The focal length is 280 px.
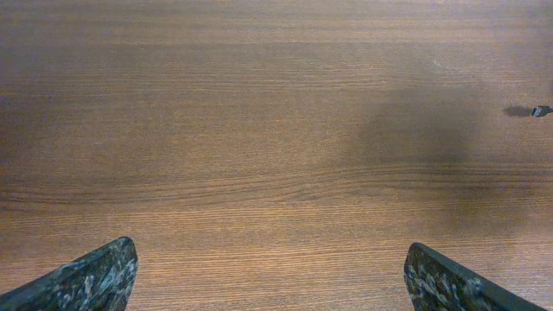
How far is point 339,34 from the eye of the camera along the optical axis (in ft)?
1.595

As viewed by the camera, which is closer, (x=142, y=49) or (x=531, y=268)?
(x=531, y=268)

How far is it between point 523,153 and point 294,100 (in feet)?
1.071

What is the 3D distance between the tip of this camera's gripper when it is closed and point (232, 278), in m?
0.218

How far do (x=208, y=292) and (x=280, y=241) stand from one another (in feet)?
0.291

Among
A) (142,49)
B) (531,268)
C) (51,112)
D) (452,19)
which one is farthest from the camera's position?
(452,19)

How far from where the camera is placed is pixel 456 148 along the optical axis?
382mm

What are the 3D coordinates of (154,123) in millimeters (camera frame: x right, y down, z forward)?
(-165, -44, 374)

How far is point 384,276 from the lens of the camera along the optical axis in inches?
11.69

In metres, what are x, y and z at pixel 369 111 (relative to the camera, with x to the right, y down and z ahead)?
(0.133, -0.064, 0.406)

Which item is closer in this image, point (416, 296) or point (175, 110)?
point (416, 296)

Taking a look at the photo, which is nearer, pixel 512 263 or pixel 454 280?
pixel 454 280

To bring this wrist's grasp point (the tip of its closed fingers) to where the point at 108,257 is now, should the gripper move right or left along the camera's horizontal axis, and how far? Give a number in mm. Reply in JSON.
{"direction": "left", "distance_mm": 46}

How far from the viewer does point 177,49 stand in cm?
44.5

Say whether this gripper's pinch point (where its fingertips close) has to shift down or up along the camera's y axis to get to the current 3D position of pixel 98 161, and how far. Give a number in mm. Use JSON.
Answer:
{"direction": "up", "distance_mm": 27}

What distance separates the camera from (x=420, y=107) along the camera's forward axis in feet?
1.361

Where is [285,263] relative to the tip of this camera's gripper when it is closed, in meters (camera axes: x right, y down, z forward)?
(0.010, 0.081, 0.202)

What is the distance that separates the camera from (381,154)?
371 millimetres

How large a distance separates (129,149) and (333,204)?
0.263 m

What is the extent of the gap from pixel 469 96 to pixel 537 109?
95 mm

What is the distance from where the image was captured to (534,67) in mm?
472

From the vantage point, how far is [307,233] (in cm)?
31.5

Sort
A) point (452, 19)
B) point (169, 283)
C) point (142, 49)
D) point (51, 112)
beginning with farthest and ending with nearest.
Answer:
point (452, 19), point (142, 49), point (51, 112), point (169, 283)

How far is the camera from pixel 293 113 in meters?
0.396

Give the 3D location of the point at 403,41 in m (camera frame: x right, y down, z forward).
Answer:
(0.221, -0.201, 0.487)

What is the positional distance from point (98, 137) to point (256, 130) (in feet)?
0.666

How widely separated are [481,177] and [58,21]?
0.689 meters
